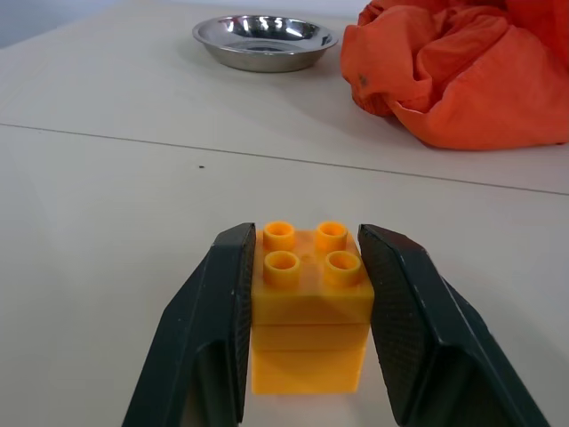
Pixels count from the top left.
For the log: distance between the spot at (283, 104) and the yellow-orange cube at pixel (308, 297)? 23.6 cm
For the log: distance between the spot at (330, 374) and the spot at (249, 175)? 13.2 cm
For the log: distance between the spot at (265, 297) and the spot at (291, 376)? 3.5 cm
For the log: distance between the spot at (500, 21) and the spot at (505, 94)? 5.5 cm
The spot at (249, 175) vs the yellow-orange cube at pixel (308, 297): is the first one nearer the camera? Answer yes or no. No
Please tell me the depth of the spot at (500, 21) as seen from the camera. 24.8 cm
